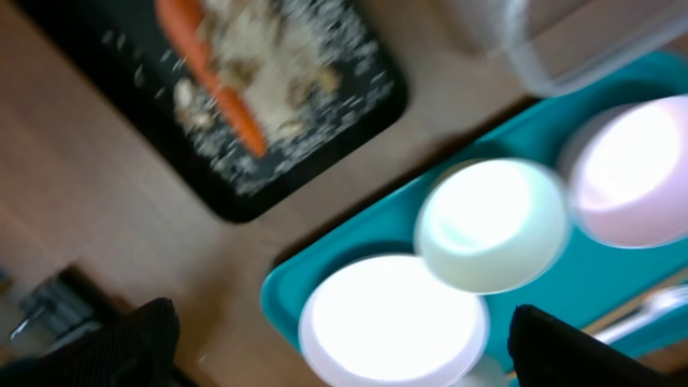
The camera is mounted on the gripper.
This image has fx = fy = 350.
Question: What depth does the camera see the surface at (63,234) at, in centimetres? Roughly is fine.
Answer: 33 cm

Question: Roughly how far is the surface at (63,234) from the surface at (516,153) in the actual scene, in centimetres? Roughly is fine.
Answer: 43 cm

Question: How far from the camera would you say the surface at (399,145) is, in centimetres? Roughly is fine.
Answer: 30 cm

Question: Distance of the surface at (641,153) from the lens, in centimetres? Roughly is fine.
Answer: 29 cm

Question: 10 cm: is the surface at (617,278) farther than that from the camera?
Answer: yes

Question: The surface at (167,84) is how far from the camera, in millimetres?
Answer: 279 mm

